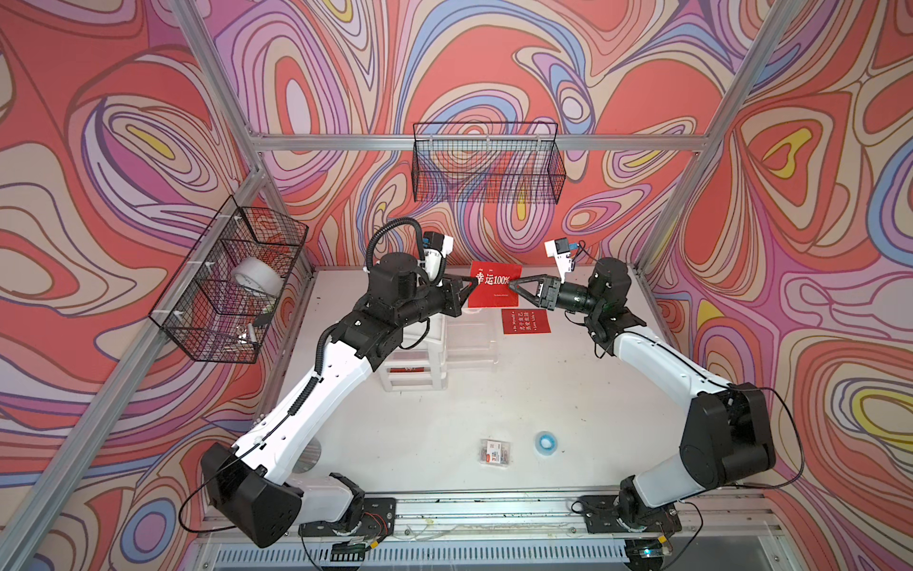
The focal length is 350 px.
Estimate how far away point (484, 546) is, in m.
0.718
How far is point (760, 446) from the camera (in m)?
0.451
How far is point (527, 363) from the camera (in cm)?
99.8
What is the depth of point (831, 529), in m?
0.635
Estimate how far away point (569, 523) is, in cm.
74.5
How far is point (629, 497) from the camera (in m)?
0.664
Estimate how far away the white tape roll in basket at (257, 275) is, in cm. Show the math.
Opposite edges: (232, 265), (282, 285)
Actual span ≈ 11.7 cm
Apparent span = √((282 - 232)² + (285 - 265)²) = 54 px
Distance = focal length × actual span / apparent span = 350 × 11.7 / 54 = 75.8 cm
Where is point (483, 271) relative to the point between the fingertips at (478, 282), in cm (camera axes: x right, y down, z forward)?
1.2, -2.2, 0.7
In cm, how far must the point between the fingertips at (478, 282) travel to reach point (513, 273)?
11.4
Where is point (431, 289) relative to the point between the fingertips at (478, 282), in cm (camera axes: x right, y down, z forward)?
-8.5, 1.7, -8.3
